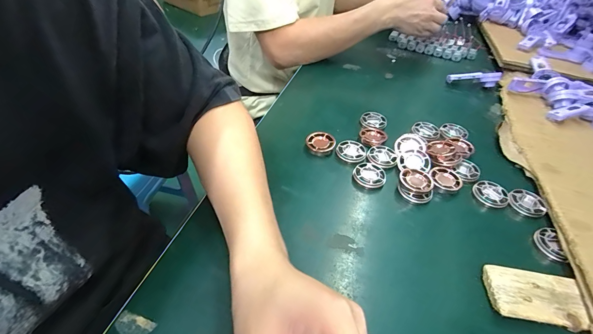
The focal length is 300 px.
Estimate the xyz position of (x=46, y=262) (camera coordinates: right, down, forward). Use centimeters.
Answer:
(-21.4, 8.2, 26.1)

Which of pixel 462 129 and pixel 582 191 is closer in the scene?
pixel 582 191

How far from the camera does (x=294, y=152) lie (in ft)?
1.36

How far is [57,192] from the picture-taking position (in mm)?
274

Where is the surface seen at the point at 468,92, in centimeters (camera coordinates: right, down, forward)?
(33.4, -14.4, 59.2)

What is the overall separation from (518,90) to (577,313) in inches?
16.90

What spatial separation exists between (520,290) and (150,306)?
0.32 metres

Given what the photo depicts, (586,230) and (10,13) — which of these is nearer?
(10,13)

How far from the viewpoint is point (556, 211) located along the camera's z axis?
34.0 centimetres

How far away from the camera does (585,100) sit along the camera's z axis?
1.629ft

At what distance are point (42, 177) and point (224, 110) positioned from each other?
0.559 feet

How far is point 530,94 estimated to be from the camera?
550 millimetres

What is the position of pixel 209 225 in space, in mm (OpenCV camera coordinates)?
(-88, 59, 308)

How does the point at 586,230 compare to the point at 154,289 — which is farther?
the point at 586,230

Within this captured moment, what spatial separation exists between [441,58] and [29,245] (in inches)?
30.41

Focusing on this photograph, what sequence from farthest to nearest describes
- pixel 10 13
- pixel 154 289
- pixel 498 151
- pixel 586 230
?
pixel 498 151
pixel 586 230
pixel 154 289
pixel 10 13

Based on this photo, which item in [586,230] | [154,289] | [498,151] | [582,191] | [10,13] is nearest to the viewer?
[10,13]

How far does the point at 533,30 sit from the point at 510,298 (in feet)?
2.58

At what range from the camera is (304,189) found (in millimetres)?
364

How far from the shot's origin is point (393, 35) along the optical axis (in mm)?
748

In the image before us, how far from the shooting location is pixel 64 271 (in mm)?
269

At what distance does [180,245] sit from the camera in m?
0.30

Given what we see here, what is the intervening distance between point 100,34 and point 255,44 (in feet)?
1.74
